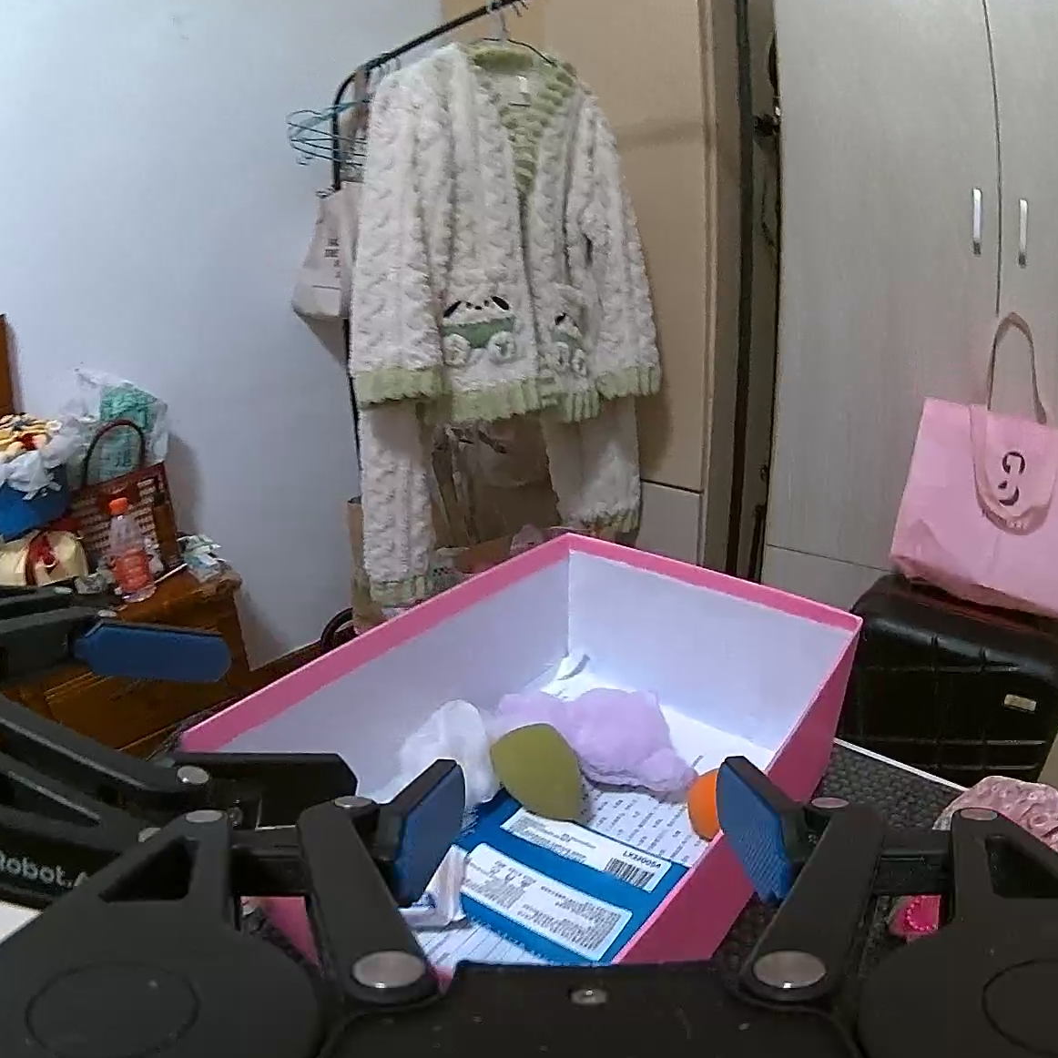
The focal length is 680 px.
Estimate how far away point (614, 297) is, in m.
1.08
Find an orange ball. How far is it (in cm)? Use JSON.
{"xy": [696, 797], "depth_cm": 35.0}
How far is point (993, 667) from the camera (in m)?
0.80
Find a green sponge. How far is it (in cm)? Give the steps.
Position in the image: (534, 760)
Opposite edges: (512, 730), (572, 820)
Span in the image = √((572 − 512)² + (820 − 730)²) = 108 px
Real span ≈ 5.6 cm
Depth = focal length × real span / span in the image = 680 × 5.6 / 108 = 35.3 cm
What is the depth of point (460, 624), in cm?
38.6
